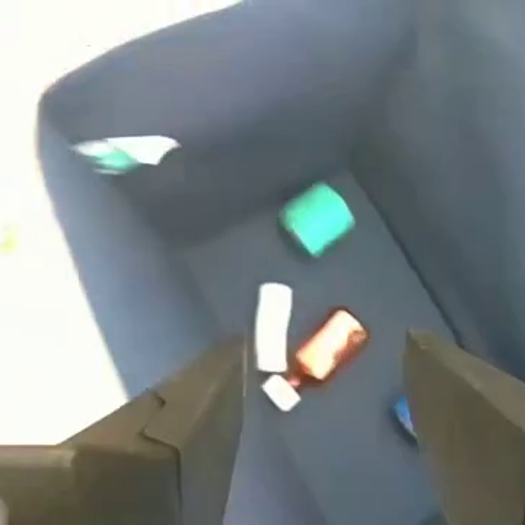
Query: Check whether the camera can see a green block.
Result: Yep
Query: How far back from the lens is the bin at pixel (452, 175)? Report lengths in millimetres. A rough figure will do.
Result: 370
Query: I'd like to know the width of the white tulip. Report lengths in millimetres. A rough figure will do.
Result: Not in frame
